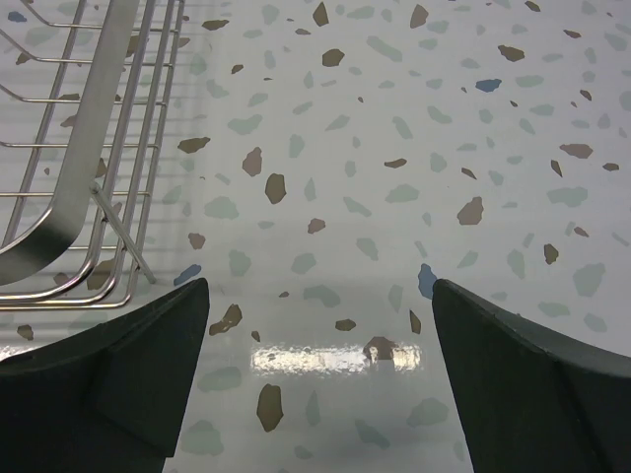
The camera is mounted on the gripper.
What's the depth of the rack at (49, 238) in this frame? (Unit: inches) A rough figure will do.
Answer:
4 inches or so.
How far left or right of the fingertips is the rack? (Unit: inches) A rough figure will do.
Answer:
Roughly 3 inches left for the rack.
